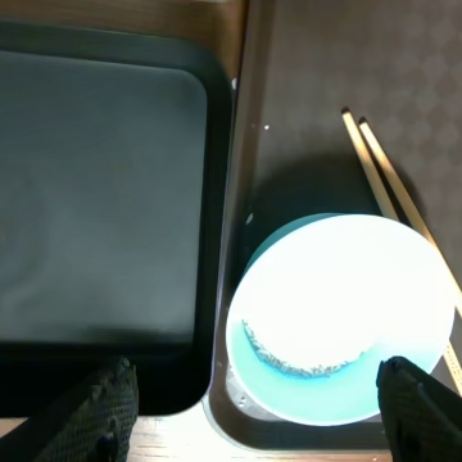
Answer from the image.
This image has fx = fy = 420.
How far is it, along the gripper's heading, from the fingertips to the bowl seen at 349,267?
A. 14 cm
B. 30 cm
A
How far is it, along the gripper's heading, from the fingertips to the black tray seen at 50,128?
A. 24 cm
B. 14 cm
B
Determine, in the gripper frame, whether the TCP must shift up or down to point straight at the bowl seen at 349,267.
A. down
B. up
A
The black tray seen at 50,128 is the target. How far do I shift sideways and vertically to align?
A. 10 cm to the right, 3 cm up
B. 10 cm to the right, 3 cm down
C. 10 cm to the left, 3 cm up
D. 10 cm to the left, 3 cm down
C
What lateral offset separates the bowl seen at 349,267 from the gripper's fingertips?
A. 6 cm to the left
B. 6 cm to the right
B
